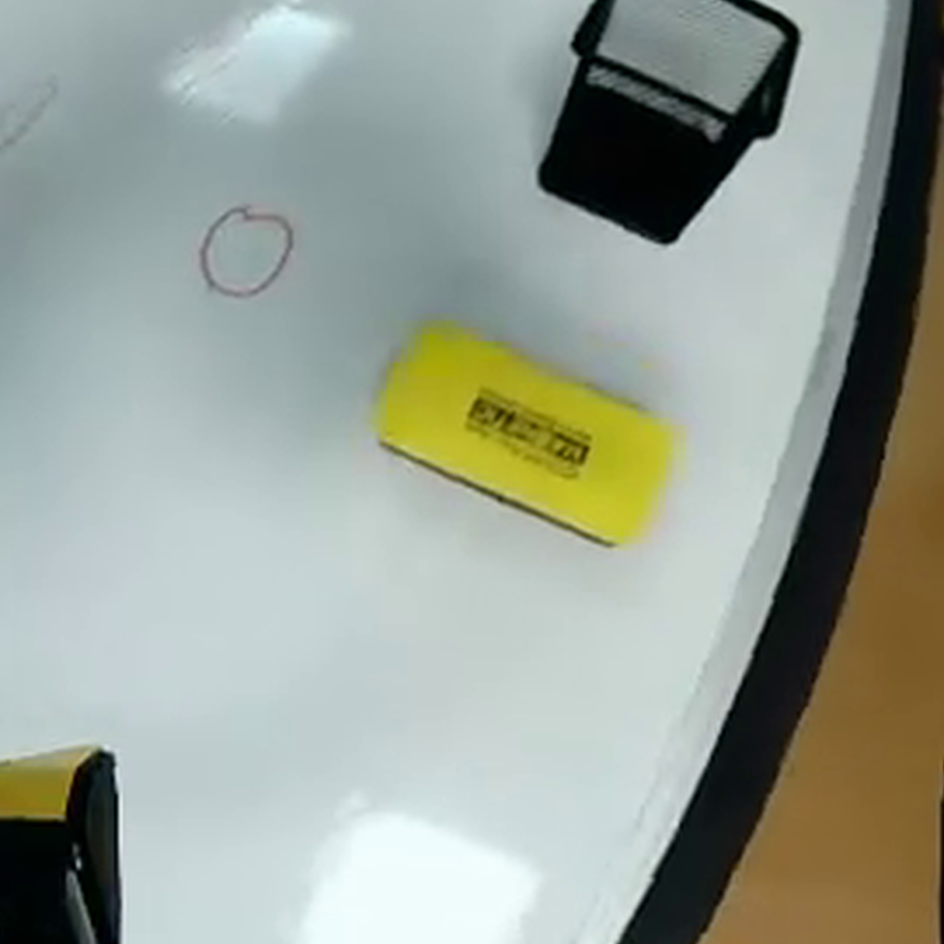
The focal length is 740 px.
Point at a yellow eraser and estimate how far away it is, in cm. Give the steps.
Position in the image: (538, 440)
Opposite edges: (391, 371), (656, 495)
Span in the image = sqrt((656 - 391)^2 + (495 - 371)^2) = 293 px
Physical span ≈ 10.9 cm
Depth = focal length * physical span / span in the image = 740 * 10.9 / 293 = 27.5 cm
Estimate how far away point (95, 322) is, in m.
0.27
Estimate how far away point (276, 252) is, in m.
0.29
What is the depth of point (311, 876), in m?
0.24
